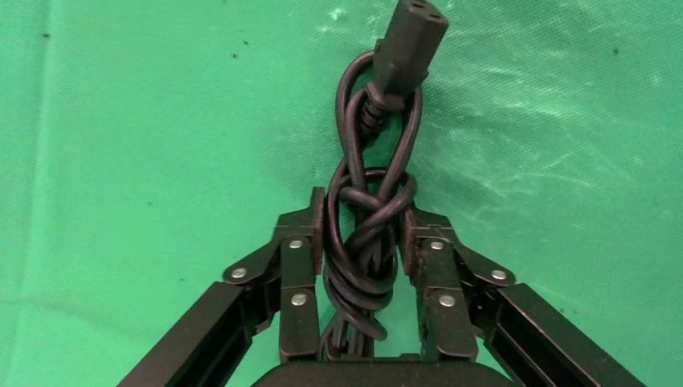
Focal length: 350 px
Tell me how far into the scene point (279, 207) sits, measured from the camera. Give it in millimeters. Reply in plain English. I'd say 186mm.
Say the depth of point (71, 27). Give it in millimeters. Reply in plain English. About 170mm from the camera.
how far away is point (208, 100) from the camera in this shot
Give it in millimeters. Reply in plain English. Approximately 173mm.
